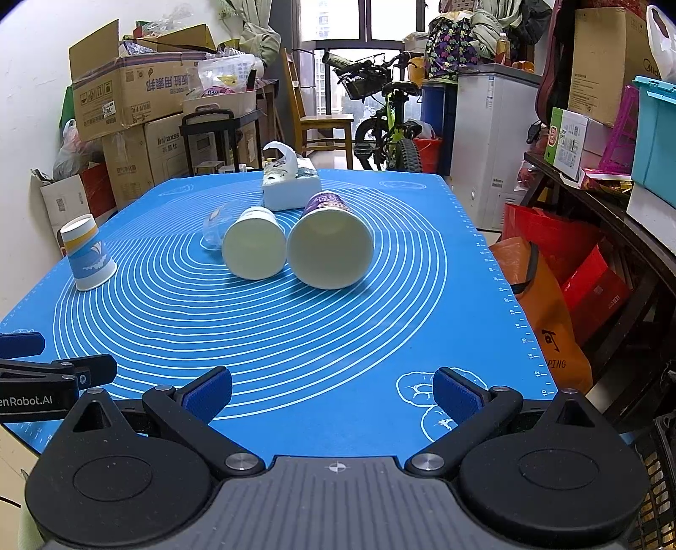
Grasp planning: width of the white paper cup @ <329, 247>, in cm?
About 7.8 centimeters across.
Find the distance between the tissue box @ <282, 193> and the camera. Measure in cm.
Somewhere near 45.1 centimeters.
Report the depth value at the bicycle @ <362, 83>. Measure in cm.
Roughly 126.0 centimeters.
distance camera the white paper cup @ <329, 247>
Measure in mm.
Roughly 284 millimeters.
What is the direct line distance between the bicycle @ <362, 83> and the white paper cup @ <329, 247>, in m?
1.393 meters or so.
